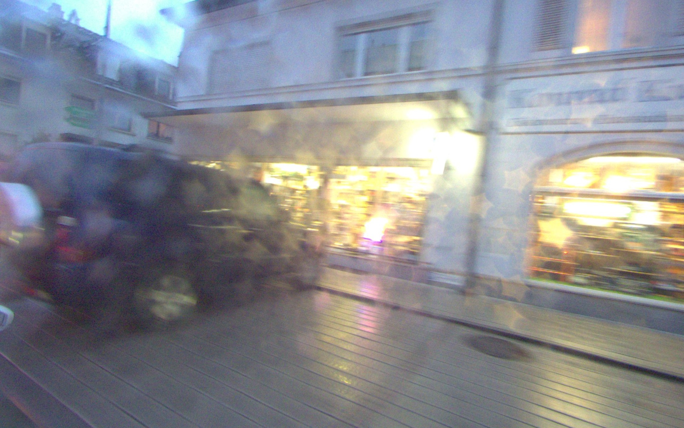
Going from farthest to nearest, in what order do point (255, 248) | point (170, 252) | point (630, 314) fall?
point (630, 314) > point (255, 248) > point (170, 252)

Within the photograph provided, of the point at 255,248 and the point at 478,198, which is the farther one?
the point at 478,198

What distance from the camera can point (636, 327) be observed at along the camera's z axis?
5.89 metres

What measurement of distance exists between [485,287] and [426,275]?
1225 mm

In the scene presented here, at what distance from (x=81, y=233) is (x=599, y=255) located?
8.33 meters

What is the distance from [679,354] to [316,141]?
25.9 ft

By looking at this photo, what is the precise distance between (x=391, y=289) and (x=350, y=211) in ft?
14.5

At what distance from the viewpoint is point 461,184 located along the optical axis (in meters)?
7.49

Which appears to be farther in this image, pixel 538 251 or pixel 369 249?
pixel 369 249

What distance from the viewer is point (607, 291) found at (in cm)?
645

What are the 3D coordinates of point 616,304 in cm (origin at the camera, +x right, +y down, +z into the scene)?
(473, 135, 609)

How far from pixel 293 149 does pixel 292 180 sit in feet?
3.13

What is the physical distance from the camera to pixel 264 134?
10221 millimetres

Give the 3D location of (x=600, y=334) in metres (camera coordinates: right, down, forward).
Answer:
(3.87, 1.61, 5.31)

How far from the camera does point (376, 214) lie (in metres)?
9.00

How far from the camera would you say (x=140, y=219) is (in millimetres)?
3385

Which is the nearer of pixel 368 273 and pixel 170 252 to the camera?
pixel 170 252

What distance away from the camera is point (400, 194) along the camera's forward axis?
859cm

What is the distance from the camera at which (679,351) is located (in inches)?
189

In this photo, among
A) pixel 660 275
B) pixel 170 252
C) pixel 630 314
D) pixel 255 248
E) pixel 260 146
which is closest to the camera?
pixel 170 252

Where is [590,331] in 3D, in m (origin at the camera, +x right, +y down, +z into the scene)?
(3.75, 1.58, 5.35)

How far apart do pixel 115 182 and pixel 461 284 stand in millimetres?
6320

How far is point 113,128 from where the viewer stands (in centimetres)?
2043
